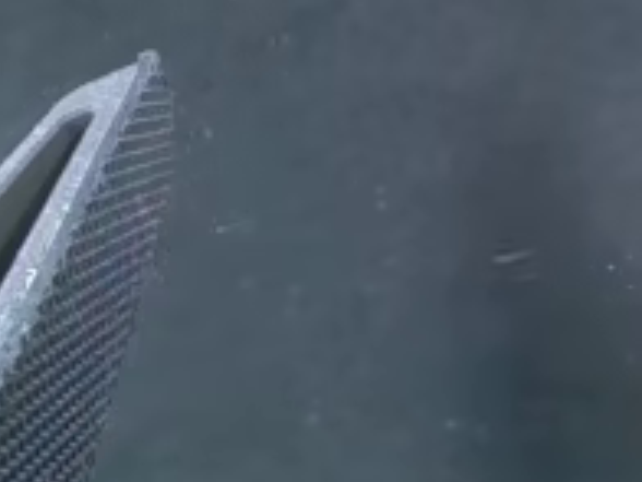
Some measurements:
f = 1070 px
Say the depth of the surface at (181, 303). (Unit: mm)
around 220 millimetres

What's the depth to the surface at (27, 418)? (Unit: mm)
around 92 millimetres

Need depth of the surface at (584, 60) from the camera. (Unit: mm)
around 236 millimetres

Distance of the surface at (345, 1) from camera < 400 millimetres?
yes

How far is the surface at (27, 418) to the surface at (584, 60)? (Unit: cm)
around 17.5 centimetres

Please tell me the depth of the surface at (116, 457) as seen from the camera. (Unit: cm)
around 21.0 centimetres

